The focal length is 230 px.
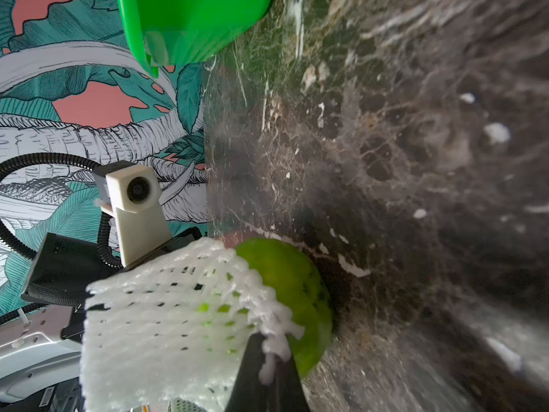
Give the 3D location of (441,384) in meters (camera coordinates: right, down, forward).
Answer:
(0.056, 0.056, 0.079)

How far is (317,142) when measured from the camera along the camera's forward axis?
0.444 ft

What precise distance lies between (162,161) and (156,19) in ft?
1.687

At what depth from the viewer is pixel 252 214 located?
258 mm

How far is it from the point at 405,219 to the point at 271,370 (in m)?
0.067

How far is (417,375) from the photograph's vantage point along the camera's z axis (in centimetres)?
8.7

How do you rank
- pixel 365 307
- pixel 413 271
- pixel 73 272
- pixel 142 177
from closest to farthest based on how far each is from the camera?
pixel 413 271, pixel 365 307, pixel 142 177, pixel 73 272

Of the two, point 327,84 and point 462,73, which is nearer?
point 462,73

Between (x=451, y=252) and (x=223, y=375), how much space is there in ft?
0.297

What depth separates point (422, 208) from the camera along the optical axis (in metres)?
0.082

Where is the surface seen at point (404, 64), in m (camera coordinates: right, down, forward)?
(0.046, -0.046, 0.085)

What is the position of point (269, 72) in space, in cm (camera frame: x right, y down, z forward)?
(-0.4, -10.0, 19.0)

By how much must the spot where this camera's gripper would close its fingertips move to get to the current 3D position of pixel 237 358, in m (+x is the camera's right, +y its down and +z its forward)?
(-0.011, 0.004, -0.004)

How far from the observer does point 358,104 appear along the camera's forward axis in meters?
0.106

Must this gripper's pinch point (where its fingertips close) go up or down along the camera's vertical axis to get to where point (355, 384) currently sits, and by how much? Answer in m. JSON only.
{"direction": "down", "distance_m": 0.032}

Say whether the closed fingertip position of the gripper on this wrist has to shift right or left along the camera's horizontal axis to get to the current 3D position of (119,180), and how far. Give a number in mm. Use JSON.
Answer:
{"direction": "left", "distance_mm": 113}

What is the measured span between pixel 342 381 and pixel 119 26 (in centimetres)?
69.1

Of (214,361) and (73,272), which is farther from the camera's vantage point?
(73,272)

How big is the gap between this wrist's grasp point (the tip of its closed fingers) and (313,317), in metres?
0.027

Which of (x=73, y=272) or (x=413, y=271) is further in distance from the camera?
(x=73, y=272)

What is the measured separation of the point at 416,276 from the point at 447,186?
0.031 m

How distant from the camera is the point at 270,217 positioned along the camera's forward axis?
20.8cm

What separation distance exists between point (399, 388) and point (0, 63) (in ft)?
2.479

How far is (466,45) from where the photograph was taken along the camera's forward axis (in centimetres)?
6.8

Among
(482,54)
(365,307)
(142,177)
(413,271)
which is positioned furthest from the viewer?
(142,177)

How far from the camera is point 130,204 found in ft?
0.583

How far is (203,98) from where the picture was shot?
52.1cm
